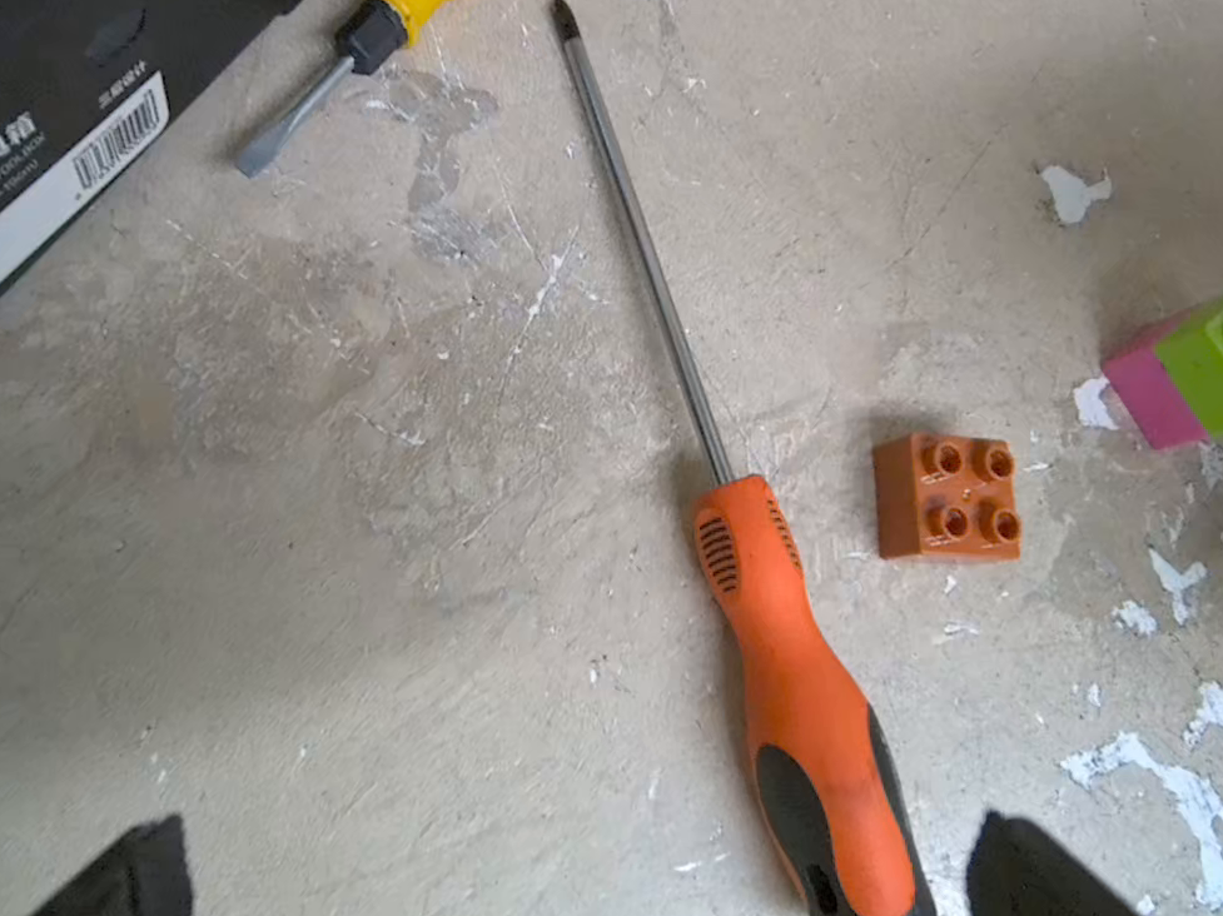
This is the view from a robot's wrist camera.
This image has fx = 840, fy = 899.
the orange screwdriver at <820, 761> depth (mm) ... 193
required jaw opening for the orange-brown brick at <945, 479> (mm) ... 37
